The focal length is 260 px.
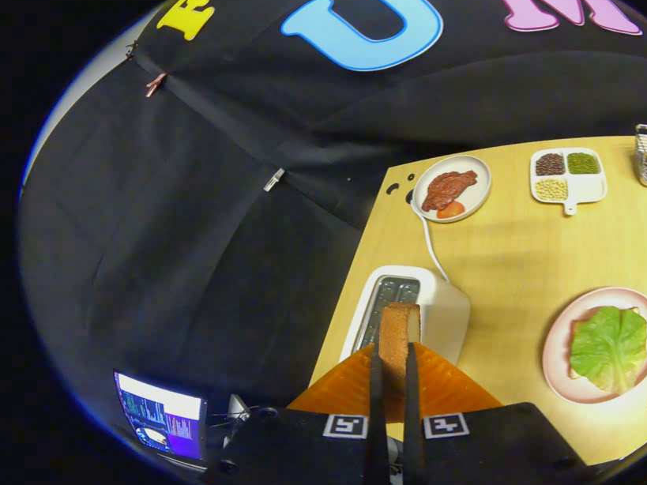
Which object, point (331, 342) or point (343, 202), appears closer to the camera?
point (331, 342)

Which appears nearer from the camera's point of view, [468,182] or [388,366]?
[388,366]

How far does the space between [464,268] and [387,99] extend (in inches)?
20.27

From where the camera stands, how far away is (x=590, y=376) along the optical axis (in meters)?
0.153

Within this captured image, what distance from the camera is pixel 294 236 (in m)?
1.005

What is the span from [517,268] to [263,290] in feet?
2.733

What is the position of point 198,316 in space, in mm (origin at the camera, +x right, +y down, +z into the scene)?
(-478, 295, 843)

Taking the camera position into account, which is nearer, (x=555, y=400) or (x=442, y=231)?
(x=555, y=400)

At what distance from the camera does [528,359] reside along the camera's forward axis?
10.28 inches

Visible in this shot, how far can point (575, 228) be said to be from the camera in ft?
0.938

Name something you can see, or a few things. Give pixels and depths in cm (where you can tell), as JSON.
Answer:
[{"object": "white toaster", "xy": [430, 306], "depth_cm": 28.9}, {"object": "screen", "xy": [162, 424]}, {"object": "green leaf", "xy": [608, 347]}, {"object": "wooden table", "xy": [557, 250], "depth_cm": 30.2}, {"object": "pink plate", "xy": [557, 345], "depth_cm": 22.4}]

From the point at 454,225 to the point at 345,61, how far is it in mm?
522

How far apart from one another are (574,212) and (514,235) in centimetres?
13.1

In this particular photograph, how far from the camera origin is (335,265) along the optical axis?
107.1 cm

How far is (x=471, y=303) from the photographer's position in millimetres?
391

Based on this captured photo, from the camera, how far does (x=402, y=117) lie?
0.605 meters

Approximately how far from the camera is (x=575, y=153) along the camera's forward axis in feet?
1.029

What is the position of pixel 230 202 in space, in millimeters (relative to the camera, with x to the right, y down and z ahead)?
(-350, -162, 905)
